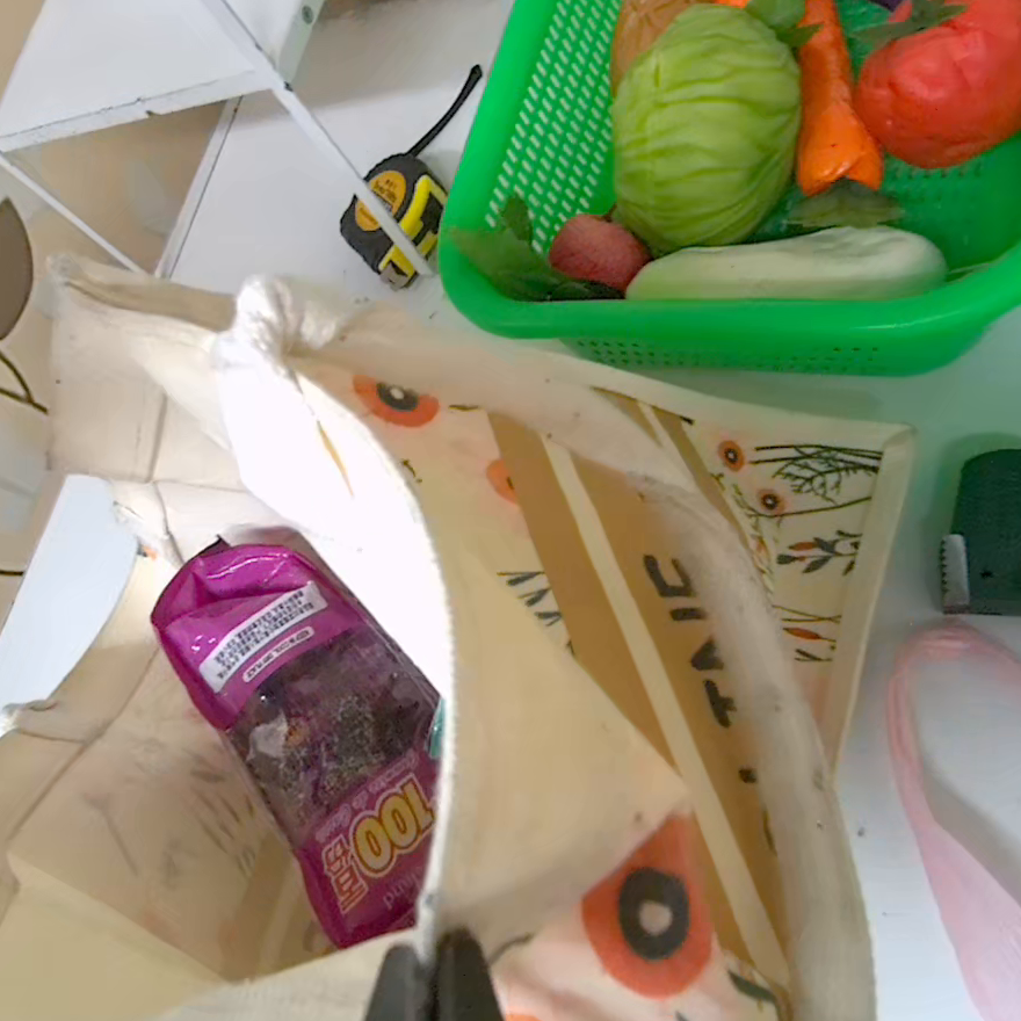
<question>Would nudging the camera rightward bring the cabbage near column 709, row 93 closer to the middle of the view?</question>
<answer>yes</answer>
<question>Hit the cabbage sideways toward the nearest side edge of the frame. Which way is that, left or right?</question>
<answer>right</answer>
